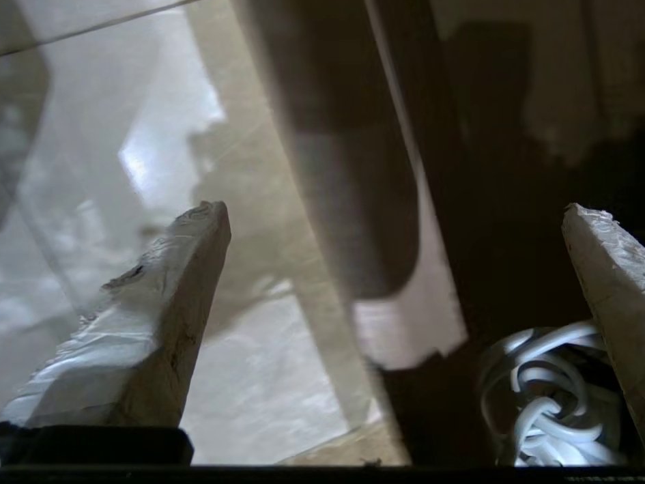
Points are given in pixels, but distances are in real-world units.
The estimated distance from pixel (8,129) to pixel (262,121) is 254 millimeters.
In camera coordinates, pixel (278,403) has a depth of 576 millimeters.
The distance between the lens and pixel (8,129) is 470 millimeters.
Seen from the camera, pixel (151,208) lies at a depth of 503 millimeters.
The scene depth at pixel (240,172) is 506 millimeters.
The camera is separated from pixel (262,121) by 496 millimeters.
